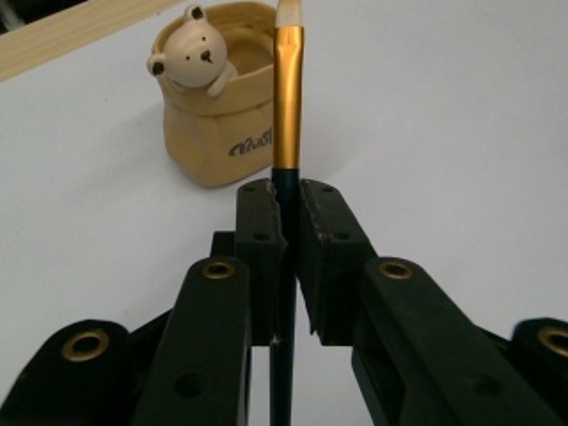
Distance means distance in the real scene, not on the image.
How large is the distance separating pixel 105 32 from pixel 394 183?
0.30m

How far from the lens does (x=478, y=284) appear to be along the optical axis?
215 millimetres

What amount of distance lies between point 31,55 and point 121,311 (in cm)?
28.0

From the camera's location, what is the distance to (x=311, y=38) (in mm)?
324

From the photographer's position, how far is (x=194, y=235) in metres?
0.22

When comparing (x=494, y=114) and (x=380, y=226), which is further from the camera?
(x=494, y=114)

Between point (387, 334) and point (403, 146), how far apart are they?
0.721 ft

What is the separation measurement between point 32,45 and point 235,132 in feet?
0.91

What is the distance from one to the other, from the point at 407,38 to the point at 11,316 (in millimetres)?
345

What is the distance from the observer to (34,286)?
20.3 centimetres

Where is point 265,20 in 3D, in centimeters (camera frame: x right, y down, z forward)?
(-1.1, -10.9, 21.7)

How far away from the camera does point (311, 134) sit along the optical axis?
0.27 meters

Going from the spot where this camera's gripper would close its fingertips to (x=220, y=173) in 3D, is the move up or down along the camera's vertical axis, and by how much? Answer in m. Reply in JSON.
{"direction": "up", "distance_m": 0.026}

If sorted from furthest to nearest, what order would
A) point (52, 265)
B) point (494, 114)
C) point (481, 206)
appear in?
1. point (494, 114)
2. point (481, 206)
3. point (52, 265)

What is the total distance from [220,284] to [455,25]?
1.175ft

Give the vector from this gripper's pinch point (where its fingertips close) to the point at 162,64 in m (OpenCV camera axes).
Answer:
(-0.055, -0.066, 0.051)

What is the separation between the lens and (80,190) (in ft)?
0.78

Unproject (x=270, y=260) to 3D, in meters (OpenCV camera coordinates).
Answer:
(-0.003, 0.009, 0.076)

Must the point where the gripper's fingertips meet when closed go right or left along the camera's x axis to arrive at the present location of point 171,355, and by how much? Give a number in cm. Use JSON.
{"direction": "left", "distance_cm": 1.8}

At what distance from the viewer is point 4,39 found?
1.142 ft

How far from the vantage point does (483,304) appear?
20.9cm

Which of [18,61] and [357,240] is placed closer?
[357,240]

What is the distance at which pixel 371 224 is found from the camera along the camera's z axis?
0.23m

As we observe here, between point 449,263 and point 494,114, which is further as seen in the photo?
point 494,114

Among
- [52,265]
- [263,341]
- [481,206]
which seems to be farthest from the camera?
[481,206]

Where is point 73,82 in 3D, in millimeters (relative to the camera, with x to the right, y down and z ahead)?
(-164, -102, 289)

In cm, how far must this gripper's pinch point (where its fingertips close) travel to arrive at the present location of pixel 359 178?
14.6
